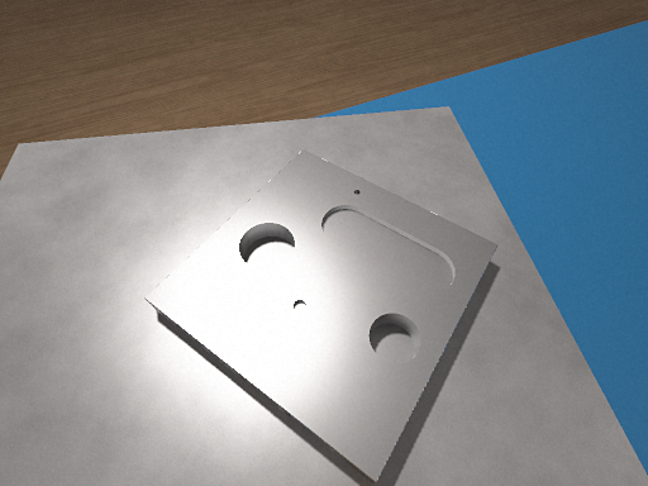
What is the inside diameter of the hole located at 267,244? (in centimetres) 4.4
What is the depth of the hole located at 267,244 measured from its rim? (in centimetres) 2.0
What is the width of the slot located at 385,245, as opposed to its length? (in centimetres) 4.2
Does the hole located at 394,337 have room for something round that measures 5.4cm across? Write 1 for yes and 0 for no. 0
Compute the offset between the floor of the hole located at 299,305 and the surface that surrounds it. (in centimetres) 0.5
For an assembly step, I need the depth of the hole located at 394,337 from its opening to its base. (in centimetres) 2.0
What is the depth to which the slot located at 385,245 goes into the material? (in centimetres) 0.5
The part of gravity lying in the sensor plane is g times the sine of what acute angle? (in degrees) 34
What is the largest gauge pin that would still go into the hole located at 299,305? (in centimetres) 0.9
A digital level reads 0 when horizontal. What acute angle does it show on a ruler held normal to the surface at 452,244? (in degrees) 90
